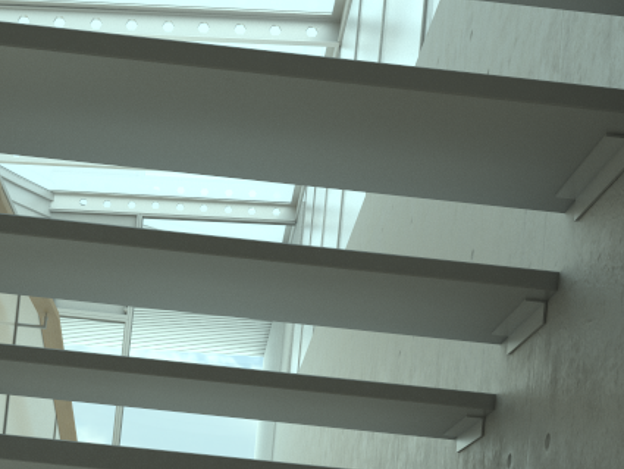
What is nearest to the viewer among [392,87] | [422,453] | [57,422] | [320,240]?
[392,87]

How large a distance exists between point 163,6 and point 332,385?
27.8 ft

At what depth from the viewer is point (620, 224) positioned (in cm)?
221

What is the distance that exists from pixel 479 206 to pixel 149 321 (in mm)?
12293

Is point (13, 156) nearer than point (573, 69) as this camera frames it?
No

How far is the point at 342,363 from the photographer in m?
7.06

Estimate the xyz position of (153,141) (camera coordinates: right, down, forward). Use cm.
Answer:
(-30, -16, 242)

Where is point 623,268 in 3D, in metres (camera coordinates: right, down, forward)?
(0.52, 0.06, 2.15)

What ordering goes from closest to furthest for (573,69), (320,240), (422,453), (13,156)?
(573,69) < (422,453) < (320,240) < (13,156)

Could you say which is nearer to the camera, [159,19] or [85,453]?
[85,453]

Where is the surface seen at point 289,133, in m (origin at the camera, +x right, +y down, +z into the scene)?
(-0.04, -0.17, 2.33)

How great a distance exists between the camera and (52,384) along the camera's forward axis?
315 cm

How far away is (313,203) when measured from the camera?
12.6 metres

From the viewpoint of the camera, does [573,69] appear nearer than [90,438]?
Yes

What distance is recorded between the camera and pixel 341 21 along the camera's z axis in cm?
1107

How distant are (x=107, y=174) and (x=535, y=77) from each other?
40.9ft

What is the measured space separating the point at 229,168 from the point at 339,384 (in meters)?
0.68

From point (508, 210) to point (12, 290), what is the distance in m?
1.20

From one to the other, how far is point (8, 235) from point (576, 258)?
1105mm

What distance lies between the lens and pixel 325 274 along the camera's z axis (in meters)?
2.58

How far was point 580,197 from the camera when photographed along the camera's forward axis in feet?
8.12

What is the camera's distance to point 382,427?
10.9ft

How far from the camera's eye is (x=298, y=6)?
11.0 m
